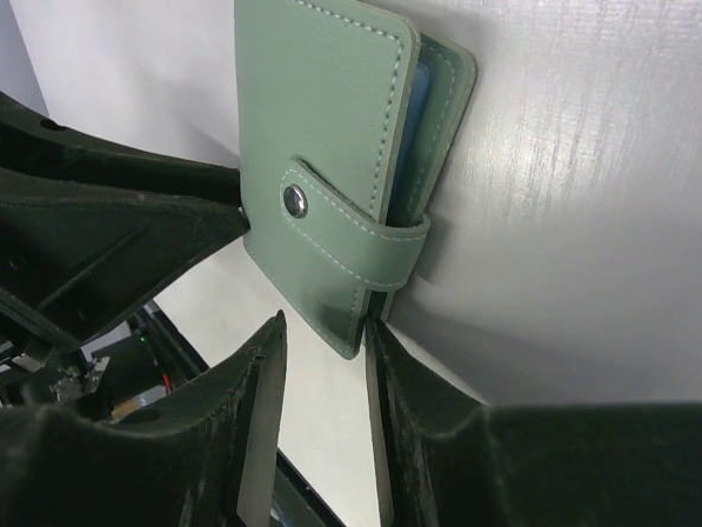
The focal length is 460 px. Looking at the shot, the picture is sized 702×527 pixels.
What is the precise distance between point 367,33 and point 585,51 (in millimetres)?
40

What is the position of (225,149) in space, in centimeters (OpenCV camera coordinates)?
(-5.6, -5.1, 20.5)

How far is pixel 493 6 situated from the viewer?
0.090 metres

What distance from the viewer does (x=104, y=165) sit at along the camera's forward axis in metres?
0.176

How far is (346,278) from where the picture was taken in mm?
128

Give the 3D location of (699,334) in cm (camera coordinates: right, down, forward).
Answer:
(6.2, 1.3, 8.2)

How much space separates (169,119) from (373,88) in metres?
0.181

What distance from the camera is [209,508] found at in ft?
0.214

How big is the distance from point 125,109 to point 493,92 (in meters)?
0.279

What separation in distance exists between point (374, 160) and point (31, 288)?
13.4 cm

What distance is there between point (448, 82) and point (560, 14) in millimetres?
24

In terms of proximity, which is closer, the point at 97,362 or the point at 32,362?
the point at 32,362

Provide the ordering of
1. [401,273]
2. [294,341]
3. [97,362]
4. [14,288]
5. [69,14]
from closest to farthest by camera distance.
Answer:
1. [401,273]
2. [14,288]
3. [294,341]
4. [69,14]
5. [97,362]

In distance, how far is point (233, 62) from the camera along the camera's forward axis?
0.173m

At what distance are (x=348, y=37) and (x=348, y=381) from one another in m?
0.136

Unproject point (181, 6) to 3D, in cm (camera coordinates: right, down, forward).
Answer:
(-7.0, -10.6, 18.8)

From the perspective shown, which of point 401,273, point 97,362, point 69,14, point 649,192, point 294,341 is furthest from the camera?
point 97,362

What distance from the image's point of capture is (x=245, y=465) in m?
0.086

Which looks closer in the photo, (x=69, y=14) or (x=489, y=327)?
(x=489, y=327)

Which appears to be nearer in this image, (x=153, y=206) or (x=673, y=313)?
(x=673, y=313)

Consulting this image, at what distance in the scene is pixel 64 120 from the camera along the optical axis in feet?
1.566

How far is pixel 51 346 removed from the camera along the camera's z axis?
6.78 inches

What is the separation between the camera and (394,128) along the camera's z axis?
0.096 metres
